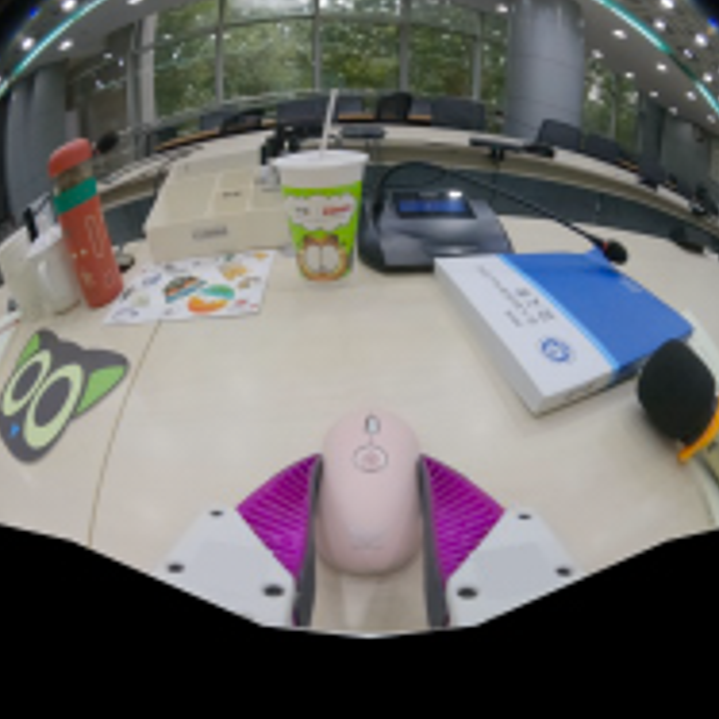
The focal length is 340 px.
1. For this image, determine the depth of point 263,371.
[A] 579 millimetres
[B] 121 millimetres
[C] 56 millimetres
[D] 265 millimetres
D
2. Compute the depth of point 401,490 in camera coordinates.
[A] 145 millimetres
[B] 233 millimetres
A
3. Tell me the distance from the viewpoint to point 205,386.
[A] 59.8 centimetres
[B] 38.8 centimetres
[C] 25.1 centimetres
C
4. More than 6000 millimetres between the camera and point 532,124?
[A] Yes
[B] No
B
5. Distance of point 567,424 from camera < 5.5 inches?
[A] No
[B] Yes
A
